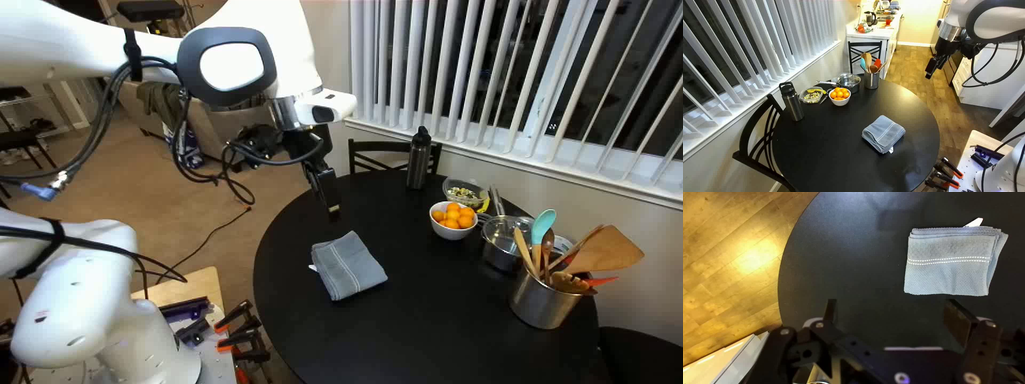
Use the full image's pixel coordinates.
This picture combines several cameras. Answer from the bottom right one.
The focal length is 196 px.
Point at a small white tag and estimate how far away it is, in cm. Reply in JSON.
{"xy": [975, 221], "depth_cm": 46.9}
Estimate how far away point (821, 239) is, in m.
0.544
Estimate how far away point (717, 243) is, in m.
1.468
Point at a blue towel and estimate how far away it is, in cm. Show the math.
Pixel: (946, 269)
Edges: (907, 255), (997, 257)
Span in pixels = sqrt((997 - 907)^2 + (257 - 255)^2) = 90 px
Actual span ≈ 21.2 cm
Distance = focal length * actual span / span in pixels = 196 * 21.2 / 90 = 46.2 cm
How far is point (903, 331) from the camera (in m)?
0.658
